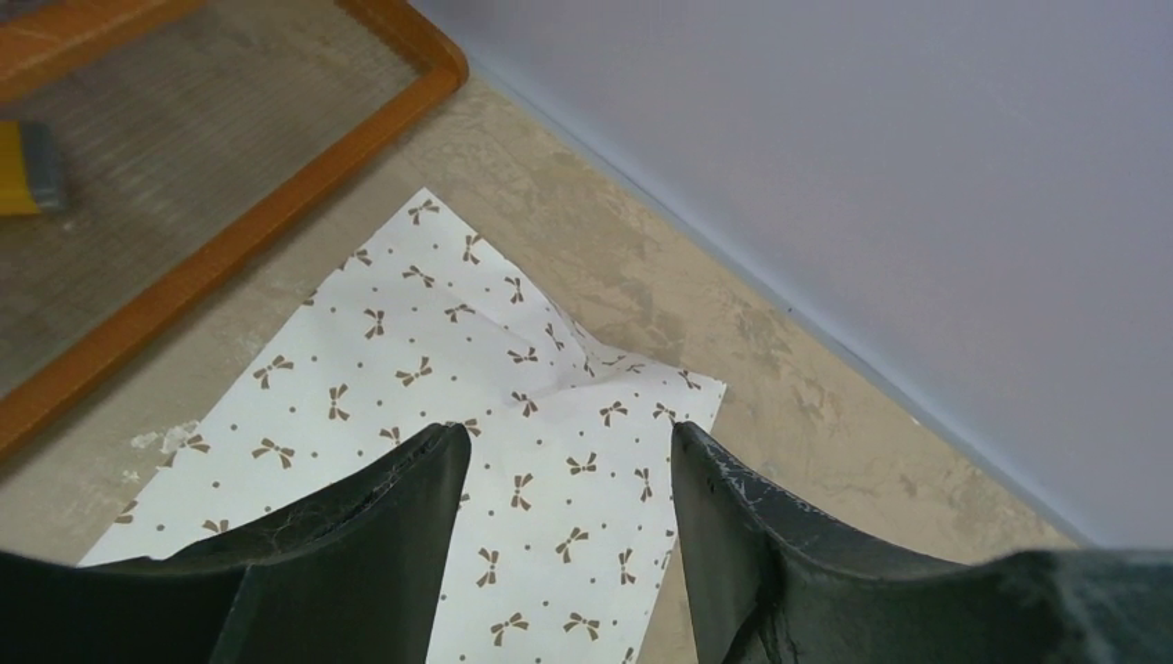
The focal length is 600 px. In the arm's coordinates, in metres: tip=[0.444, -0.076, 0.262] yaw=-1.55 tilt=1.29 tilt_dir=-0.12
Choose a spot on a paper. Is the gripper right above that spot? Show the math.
Paper: pixel (425, 342)
Spot straight below the gripper: (406, 530)
Gap right in the picture ≈ -0.014 m, ignoring height (the point only appears right of the landing spot because of the viewpoint)
Gap up in the picture ≈ 0.082 m
Picture right, in the arm's axes = (cos(yaw), sin(yaw)) = (cos(-1.55), sin(-1.55)) = (0.021, -1.000)
Picture up, in the arm's axes = (-sin(yaw), cos(yaw)) = (1.000, 0.021)
Move = gap right * picture right + gap up * picture up = -0.014 * (0.021, -1.000) + 0.082 * (1.000, 0.021) = (0.082, 0.016) m
New position = tip + move = (0.444, -0.076) + (0.082, 0.016) = (0.526, -0.060) m
Distance to move = sqrt(0.082^2 + 0.016^2) = 0.084 m
Lined up (within 0.02 m)? 0.084 >= 0.02, so no
